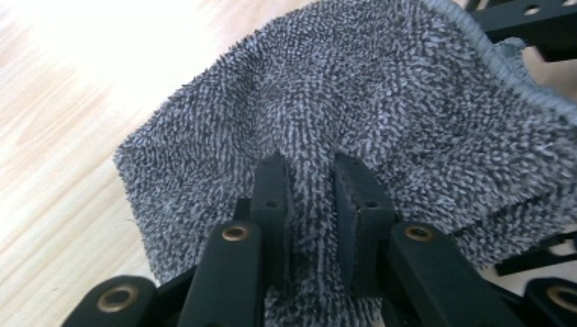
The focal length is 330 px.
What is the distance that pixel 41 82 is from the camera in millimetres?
202

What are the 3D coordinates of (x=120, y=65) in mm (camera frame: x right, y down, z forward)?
(-106, -61, 202)

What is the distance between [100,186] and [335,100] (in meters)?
0.137

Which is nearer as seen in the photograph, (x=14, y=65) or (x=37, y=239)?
(x=37, y=239)

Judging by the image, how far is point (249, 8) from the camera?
0.210 m

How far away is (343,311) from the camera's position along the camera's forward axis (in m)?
0.083

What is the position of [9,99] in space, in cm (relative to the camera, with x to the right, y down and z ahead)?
(-17.5, -4.0, 19.9)

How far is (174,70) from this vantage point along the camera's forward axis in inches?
7.72

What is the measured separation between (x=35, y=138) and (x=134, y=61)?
0.239 ft

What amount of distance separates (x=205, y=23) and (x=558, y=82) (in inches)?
7.90

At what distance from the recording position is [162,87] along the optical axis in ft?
0.630

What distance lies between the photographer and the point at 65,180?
173mm

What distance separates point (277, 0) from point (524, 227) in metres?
0.188

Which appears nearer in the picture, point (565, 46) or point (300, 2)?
point (565, 46)

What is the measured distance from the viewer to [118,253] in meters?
0.155

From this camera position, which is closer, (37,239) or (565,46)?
(565,46)

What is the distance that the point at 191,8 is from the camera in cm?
21.5
